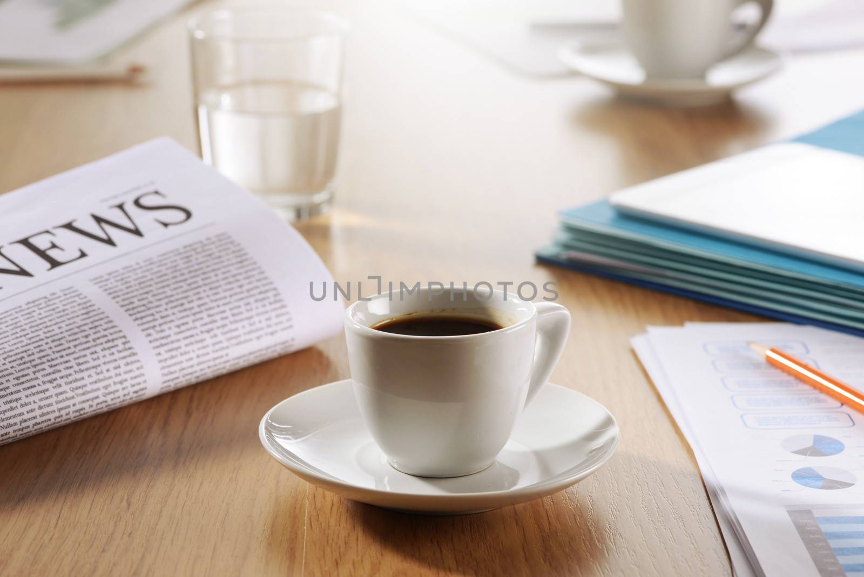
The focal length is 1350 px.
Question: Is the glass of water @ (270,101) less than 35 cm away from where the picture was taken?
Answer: No.

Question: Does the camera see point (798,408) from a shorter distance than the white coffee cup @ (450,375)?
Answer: No.

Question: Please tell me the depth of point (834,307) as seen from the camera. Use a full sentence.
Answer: In this image, the depth of point (834,307) is roughly 55.3 cm.

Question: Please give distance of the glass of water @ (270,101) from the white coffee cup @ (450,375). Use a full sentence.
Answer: Measured point to point, the glass of water @ (270,101) and the white coffee cup @ (450,375) are 30.9 cm apart.

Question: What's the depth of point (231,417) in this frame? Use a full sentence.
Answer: Point (231,417) lies at roughly 49.0 cm from the camera.

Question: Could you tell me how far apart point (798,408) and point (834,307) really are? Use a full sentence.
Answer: As the crow flies, point (798,408) to point (834,307) is 8.3 cm.

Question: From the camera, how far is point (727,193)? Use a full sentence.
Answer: Point (727,193) appears at a camera distance of 63.5 cm.

